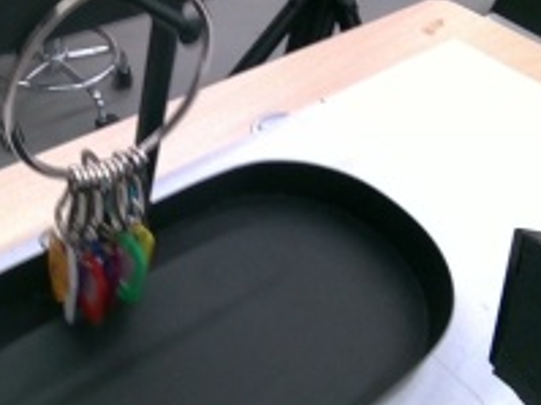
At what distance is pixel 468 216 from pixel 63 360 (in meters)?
0.282

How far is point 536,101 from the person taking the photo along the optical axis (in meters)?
0.552

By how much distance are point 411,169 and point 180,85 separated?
119.5 centimetres

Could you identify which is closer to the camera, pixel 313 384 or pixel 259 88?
pixel 313 384

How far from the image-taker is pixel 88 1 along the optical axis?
0.178 m

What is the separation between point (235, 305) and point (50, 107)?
3.934 ft

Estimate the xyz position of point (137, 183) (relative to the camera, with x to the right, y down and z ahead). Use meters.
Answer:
(-0.060, -0.009, 0.261)

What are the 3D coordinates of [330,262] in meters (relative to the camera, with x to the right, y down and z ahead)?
(0.034, 0.036, 0.367)

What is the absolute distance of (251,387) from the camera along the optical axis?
296 mm

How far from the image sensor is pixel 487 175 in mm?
463

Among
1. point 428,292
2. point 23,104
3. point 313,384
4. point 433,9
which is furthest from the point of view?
point 23,104

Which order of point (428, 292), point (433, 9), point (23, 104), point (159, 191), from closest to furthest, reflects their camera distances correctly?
1. point (428, 292)
2. point (159, 191)
3. point (433, 9)
4. point (23, 104)

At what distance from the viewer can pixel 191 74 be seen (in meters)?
1.608

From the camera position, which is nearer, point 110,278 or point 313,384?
point 110,278

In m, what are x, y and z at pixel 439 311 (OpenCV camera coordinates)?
(0.088, 0.059, 0.341)

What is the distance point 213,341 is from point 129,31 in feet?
5.079

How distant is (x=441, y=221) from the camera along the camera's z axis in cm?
41.7

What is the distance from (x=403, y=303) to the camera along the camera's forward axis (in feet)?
1.173

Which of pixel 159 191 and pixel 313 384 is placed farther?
pixel 159 191

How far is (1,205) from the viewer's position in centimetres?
36.3

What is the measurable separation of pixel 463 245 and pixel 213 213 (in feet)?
0.529

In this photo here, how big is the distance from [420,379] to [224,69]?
1435 millimetres

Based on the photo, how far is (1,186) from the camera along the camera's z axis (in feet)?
1.229
